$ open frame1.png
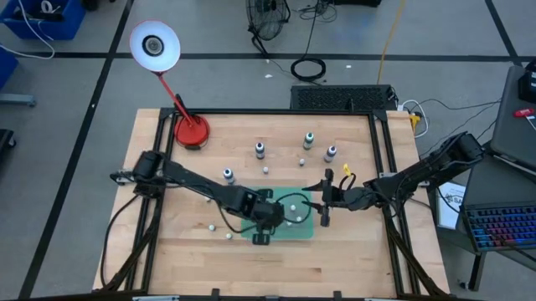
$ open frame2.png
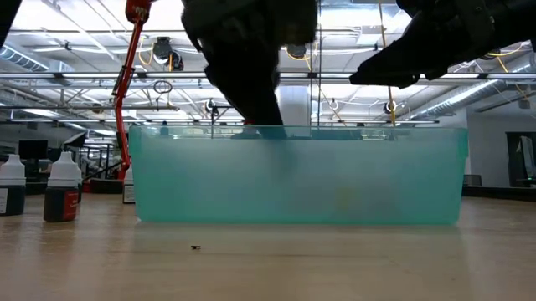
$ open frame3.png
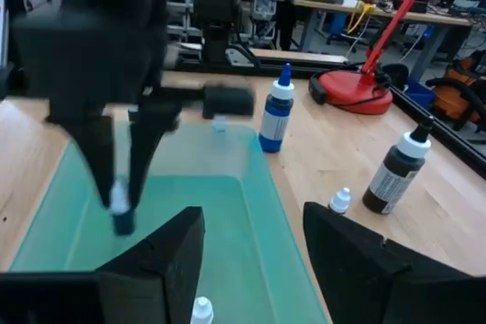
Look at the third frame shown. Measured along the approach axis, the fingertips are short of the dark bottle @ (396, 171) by 17.6 cm.
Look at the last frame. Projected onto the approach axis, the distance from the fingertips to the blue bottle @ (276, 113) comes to 26.4 cm.
